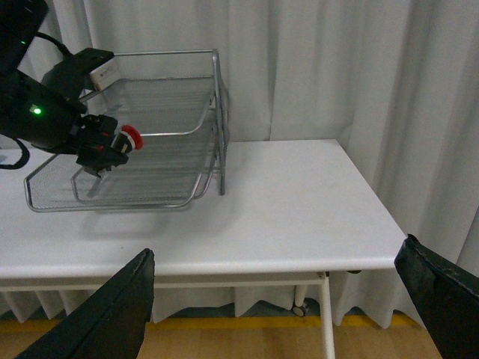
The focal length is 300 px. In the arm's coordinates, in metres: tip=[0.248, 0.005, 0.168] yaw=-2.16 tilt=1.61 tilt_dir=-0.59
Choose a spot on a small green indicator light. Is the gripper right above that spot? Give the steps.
Small green indicator light: pixel (36, 112)
Where the gripper would land: below the picture
Gap right in the picture ≈ -0.205 m
Gap up in the picture ≈ 0.204 m
Picture right, in the arm's axes = (cos(yaw), sin(yaw)) = (cos(-2.16), sin(-2.16)) = (-0.556, -0.831)
Picture up, in the arm's axes = (-sin(yaw), cos(yaw)) = (0.831, -0.556)
Move = gap right × picture right + gap up × picture up = -0.205 × (-0.556, -0.831) + 0.204 × (0.831, -0.556) = (0.284, 0.057) m
Target = tip + move = (0.248, 0.005) + (0.284, 0.057) = (0.532, 0.062) m
Length of the move = √(0.284² + 0.057²) = 0.290 m
Lined up (within 0.02 m)? 0.290 ≥ 0.02, so no
